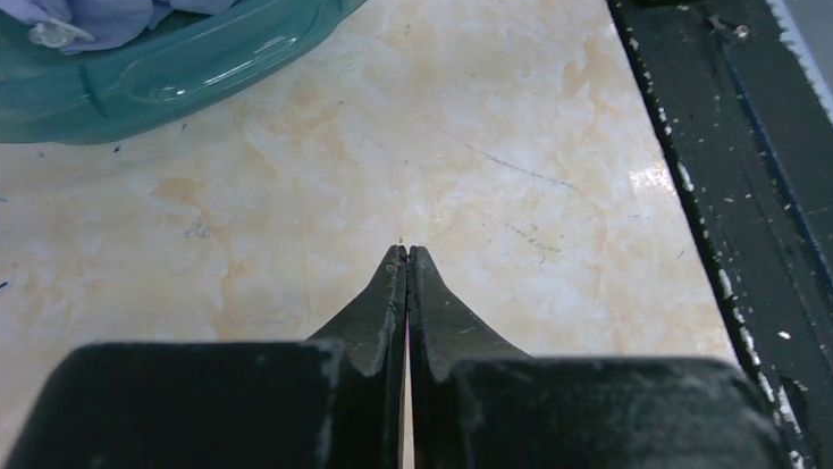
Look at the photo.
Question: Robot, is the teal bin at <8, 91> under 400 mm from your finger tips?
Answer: yep

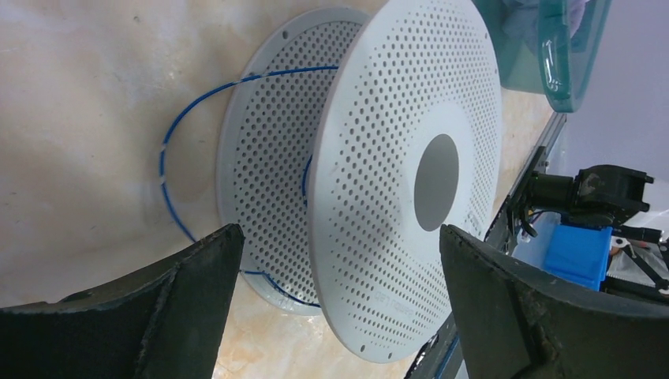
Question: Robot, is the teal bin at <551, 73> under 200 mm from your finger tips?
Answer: nope

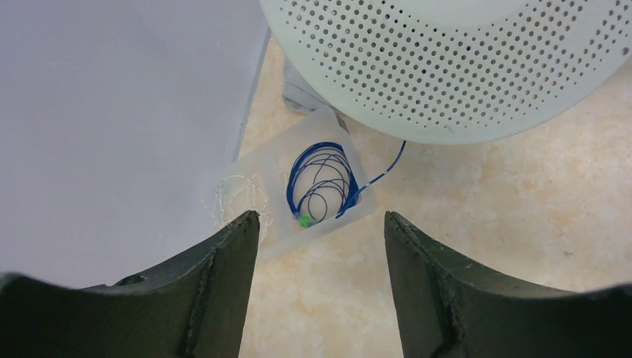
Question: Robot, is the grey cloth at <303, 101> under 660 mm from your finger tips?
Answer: yep

